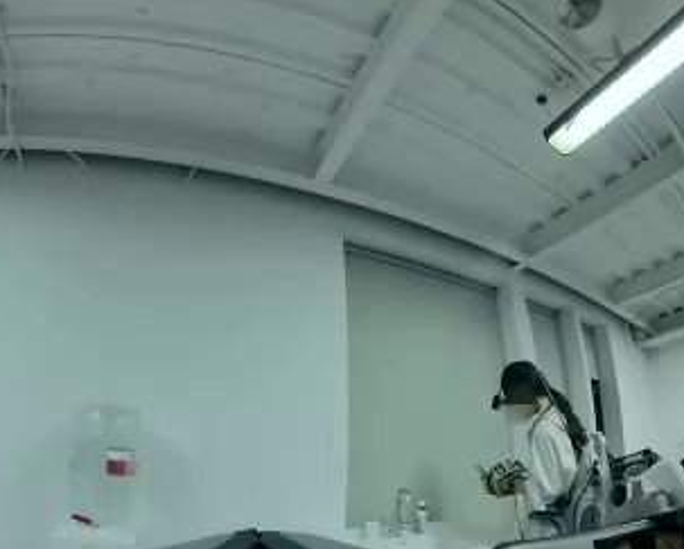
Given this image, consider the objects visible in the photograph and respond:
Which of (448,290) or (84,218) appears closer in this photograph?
(84,218)

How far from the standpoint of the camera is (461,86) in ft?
6.15

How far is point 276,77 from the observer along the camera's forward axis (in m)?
1.75

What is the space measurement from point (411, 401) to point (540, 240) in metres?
1.84

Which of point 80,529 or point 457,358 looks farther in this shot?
point 457,358

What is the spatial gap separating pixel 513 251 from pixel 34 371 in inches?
132.64

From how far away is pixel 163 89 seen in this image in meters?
1.68

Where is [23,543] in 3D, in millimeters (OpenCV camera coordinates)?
(-1286, 1048, 711)

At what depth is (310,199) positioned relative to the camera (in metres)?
2.33

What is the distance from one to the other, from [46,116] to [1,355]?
1428 mm

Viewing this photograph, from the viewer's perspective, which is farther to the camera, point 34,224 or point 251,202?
point 251,202

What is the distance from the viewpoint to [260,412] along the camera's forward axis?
149.1 cm

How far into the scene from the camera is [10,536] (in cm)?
69.5

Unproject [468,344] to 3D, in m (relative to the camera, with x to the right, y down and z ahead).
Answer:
(0.987, 0.502, 2.628)

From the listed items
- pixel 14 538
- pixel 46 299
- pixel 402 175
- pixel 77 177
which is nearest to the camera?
pixel 14 538

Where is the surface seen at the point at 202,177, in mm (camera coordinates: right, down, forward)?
(-829, -633, 2037)

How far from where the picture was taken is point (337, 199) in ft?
8.04

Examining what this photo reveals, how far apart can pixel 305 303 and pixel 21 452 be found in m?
1.62

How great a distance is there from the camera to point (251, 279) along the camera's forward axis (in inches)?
72.10

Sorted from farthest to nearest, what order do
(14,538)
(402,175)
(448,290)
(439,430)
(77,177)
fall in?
(448,290), (402,175), (439,430), (77,177), (14,538)

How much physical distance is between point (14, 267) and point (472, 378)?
9.893 ft

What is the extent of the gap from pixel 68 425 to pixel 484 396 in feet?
8.80

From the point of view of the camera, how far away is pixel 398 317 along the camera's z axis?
2386mm
